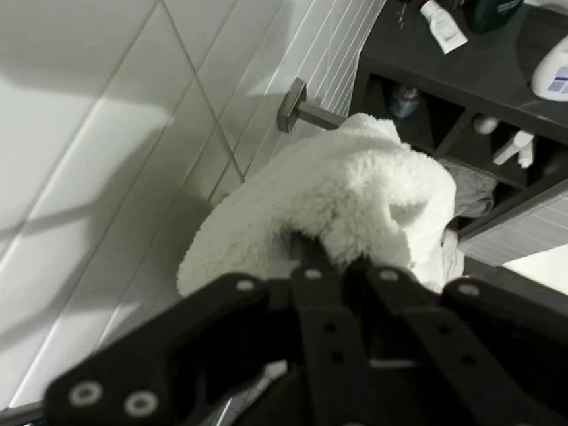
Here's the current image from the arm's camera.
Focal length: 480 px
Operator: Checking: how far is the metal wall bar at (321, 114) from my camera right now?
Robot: 0.547 m.
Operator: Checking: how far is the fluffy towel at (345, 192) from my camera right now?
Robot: 0.157 m.
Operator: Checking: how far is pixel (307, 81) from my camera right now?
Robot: 0.606 m.
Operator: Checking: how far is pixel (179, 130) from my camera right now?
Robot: 0.315 m.
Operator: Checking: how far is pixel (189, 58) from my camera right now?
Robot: 0.284 m.
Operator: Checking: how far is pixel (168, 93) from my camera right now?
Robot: 0.278 m.
